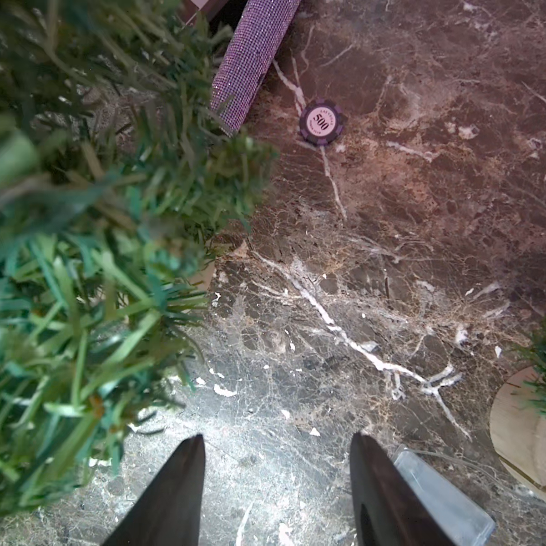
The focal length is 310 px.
the poker chip vertical misalignment, end effector frame: up: 8.3 centimetres
tool-frame planar end effector move to the purple glittery cylinder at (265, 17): left: 0.9 centimetres; up: 16.1 centimetres
the purple glittery cylinder forward distance from tips along the approach axis: 27.3 centimetres
the poker chip camera depth: 28.3 centimetres
sideways alignment to the poker chip: right: 4.2 centimetres
